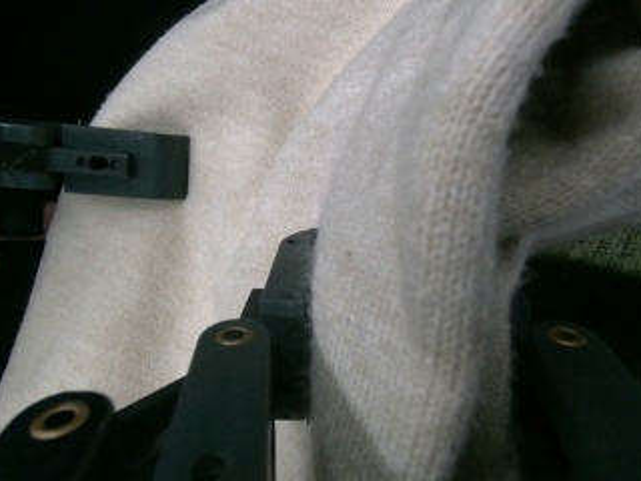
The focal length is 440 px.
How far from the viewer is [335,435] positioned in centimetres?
6.9

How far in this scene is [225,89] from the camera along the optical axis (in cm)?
15.3

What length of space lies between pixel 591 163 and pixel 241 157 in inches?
4.50

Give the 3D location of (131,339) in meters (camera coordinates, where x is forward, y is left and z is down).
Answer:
(0.159, 0.068, 0.036)

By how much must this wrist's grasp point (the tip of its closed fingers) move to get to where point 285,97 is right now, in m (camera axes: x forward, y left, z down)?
(0.036, 0.026, -0.055)

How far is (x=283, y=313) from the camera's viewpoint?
7.6 centimetres

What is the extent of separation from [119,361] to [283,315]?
0.370 feet

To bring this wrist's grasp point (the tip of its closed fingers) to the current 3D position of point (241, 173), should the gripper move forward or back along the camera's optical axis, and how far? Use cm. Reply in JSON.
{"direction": "forward", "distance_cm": 3.9}

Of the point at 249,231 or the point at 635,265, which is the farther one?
the point at 635,265

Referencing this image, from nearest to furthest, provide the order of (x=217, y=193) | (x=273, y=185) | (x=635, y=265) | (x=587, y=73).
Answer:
(x=587, y=73) → (x=273, y=185) → (x=217, y=193) → (x=635, y=265)

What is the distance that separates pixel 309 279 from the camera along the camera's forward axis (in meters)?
0.081

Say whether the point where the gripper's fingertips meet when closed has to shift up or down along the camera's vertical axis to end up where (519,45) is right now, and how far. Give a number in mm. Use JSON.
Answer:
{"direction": "up", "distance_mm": 30}

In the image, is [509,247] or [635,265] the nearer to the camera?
[509,247]

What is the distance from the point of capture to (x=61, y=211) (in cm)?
17.5

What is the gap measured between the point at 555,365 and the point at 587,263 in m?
0.207

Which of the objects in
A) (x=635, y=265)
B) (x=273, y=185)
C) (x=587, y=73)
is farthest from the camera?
(x=635, y=265)

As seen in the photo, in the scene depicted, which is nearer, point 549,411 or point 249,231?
point 549,411

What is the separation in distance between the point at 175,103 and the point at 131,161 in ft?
0.093

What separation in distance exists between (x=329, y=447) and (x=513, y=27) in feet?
0.216

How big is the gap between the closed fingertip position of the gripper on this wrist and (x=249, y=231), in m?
0.045

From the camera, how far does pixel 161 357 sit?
0.161 m

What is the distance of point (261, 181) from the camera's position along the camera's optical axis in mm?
146

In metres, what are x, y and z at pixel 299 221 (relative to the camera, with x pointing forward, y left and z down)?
(0.119, 0.006, -0.005)

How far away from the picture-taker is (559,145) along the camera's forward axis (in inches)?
2.46

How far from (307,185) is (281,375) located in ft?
0.194

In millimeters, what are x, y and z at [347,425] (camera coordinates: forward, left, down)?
(67, -4, 29)

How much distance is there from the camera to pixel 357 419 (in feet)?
0.217
